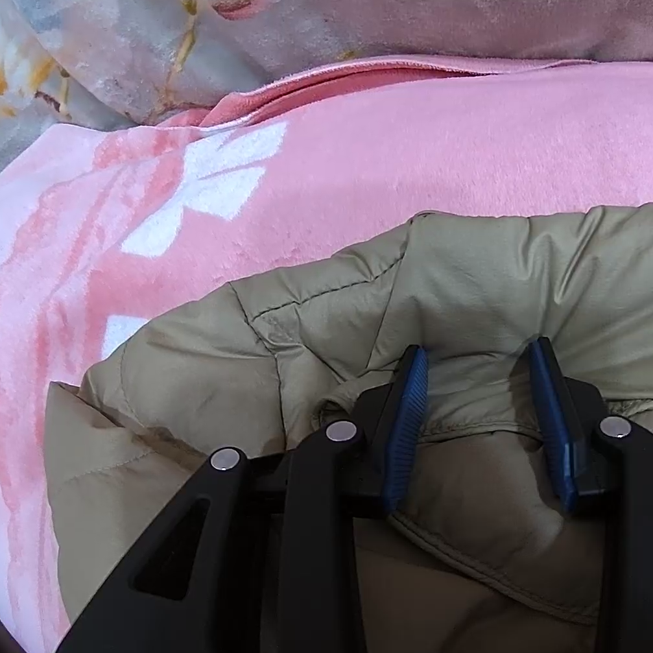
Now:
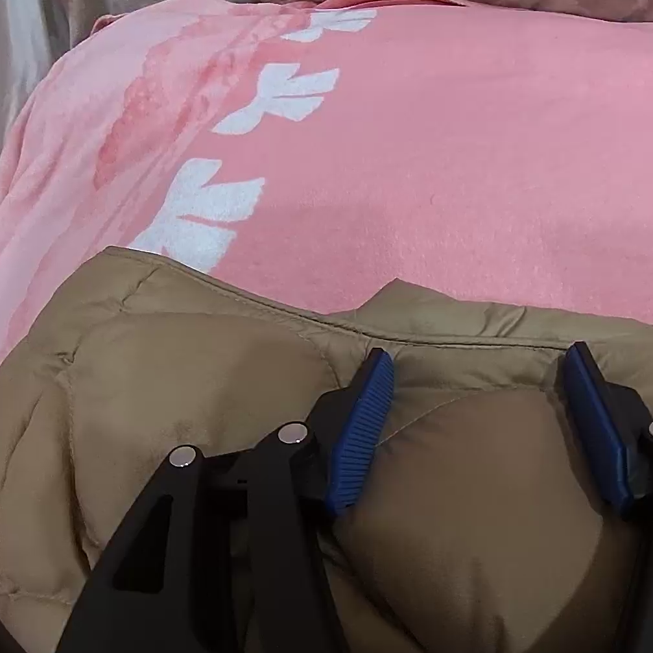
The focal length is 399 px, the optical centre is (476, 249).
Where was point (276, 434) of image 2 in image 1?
on the gripper
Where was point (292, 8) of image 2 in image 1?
[168, 136]
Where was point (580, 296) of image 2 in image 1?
out of view
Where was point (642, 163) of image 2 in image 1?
out of view
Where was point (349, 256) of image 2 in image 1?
out of view
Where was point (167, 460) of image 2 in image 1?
on the gripper
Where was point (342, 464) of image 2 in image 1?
on the gripper
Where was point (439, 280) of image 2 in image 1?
out of view
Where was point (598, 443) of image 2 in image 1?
on the gripper
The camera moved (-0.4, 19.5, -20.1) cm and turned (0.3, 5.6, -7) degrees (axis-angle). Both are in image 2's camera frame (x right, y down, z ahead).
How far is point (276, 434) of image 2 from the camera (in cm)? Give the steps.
Match in image 1: it moves with the camera, so can't triangulate
Depth by eye ≈ 7.2 cm
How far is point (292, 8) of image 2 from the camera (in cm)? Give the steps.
Match in image 1: (168, 136)
Lens distortion: too large to triangulate
Depth by eye ≈ 40.0 cm
